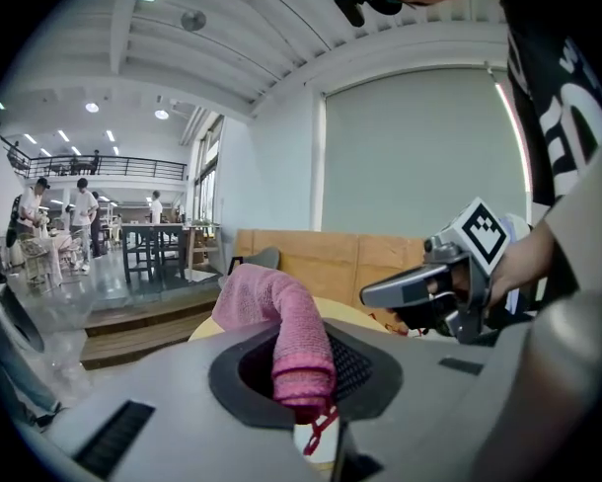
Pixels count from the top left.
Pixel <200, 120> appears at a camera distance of 12.7 ft.
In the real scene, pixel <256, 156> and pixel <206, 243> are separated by 6.2 ft, point to point.
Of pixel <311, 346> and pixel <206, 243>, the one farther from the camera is pixel <206, 243>.
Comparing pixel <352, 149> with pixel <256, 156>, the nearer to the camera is pixel <352, 149>.
